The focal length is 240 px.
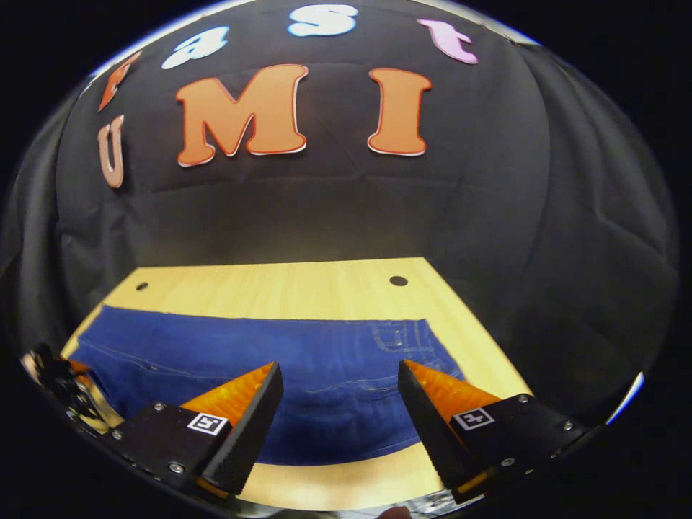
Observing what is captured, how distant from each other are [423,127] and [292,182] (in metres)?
0.371

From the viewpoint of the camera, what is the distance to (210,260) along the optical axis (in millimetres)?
615

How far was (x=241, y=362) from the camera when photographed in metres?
0.324

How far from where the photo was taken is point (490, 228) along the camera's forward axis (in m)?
0.593

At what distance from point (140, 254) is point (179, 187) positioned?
0.340m

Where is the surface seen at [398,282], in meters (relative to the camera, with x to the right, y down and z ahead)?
(0.139, 0.067, 0.591)

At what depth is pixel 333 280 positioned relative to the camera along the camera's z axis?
1.924 ft

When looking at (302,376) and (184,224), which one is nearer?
(302,376)

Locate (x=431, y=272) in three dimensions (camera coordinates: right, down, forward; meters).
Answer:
(0.248, 0.042, 0.638)

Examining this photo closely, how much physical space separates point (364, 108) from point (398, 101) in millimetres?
93

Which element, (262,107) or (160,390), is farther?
(262,107)

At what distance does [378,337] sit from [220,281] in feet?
1.443

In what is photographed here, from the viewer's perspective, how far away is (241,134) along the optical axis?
43.1cm

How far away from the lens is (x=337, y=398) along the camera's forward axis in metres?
0.274

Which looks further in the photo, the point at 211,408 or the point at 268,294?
the point at 268,294

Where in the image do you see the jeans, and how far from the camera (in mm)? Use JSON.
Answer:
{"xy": [320, 428], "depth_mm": 227}

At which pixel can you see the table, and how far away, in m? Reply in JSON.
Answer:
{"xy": [274, 285], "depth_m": 0.556}

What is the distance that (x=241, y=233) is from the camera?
582 millimetres

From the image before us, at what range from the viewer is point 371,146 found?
492 mm
